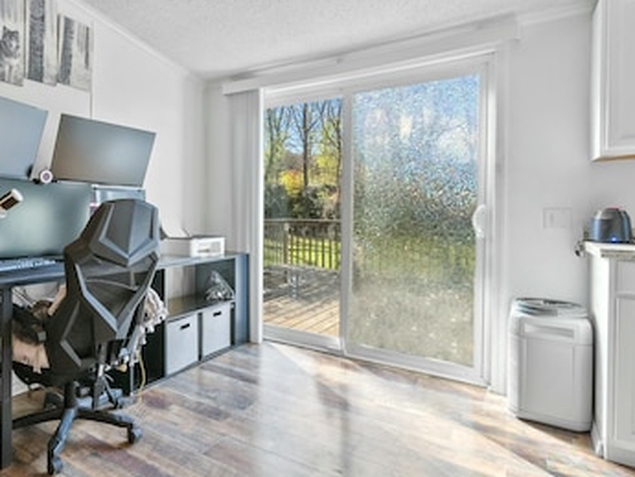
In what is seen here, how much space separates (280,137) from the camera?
3.72 m

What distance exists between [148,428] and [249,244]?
73.5 inches

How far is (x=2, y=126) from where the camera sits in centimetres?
186

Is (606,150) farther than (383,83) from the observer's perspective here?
No

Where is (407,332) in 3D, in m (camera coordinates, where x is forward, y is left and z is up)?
(3.38, -0.58, -0.67)

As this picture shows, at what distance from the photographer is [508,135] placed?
3009 mm

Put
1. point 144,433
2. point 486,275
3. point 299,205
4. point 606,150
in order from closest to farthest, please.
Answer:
point 144,433 → point 606,150 → point 486,275 → point 299,205

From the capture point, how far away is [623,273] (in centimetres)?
228

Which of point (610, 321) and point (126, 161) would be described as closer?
point (610, 321)

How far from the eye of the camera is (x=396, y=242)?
3.38m

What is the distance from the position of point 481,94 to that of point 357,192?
1013mm

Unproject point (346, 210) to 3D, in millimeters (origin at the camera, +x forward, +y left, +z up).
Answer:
(3457, -170, 221)

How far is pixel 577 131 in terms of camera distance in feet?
9.52

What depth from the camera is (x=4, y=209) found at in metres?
1.79

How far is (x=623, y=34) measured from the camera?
2.49 meters

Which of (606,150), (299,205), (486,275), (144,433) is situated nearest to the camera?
(144,433)

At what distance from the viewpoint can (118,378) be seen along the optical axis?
2518 millimetres

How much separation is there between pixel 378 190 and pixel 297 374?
4.81 ft

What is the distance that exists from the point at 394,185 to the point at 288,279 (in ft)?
3.94

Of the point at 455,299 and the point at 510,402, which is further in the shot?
the point at 455,299

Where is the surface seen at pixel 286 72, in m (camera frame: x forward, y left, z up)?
(3.50, 0.30, 1.36)

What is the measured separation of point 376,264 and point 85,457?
92.3 inches

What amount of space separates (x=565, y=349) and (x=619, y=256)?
59 centimetres
